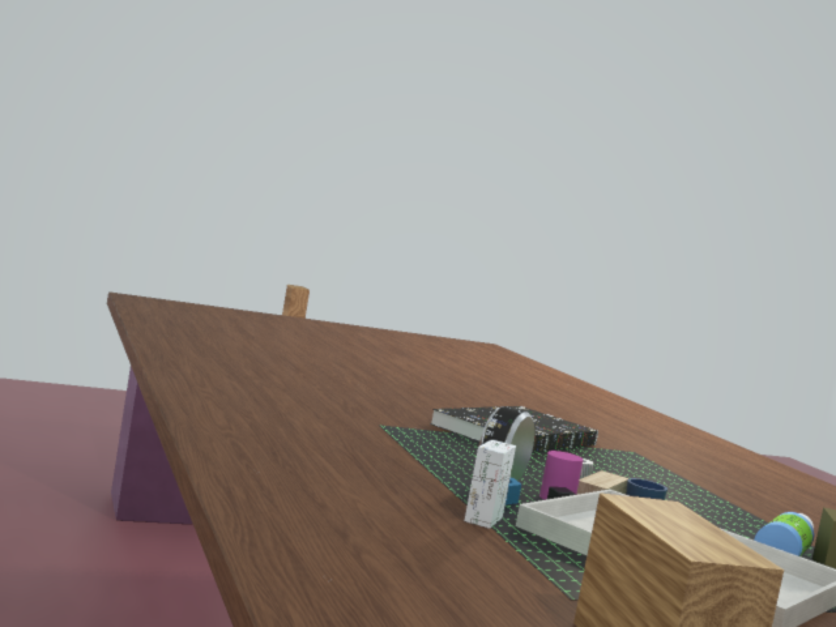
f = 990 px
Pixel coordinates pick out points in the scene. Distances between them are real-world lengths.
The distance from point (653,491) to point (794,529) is 18.4 centimeters.
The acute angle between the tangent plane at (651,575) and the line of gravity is 0°.
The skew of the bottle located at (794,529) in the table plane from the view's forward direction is 31°.
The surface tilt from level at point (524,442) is 90°.
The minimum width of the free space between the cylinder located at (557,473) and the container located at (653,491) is 8.7 centimeters.
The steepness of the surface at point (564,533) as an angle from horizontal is 90°.
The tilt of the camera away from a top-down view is 85°.
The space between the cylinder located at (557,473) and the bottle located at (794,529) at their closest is 18.9 centimeters.
